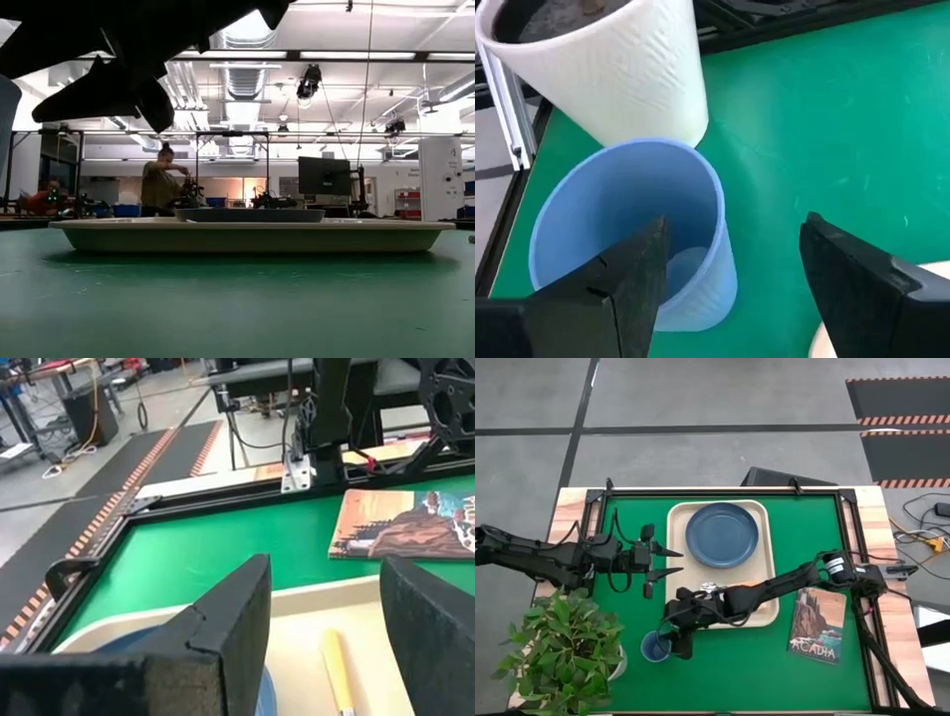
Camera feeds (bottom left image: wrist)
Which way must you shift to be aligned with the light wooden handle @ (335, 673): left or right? The side of the gripper that the light wooden handle @ (335, 673) is on is the right.
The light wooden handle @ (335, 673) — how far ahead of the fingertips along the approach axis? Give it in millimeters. Looking down the gripper's axis, the fingertips are behind the light wooden handle @ (335, 673) by 191 mm.
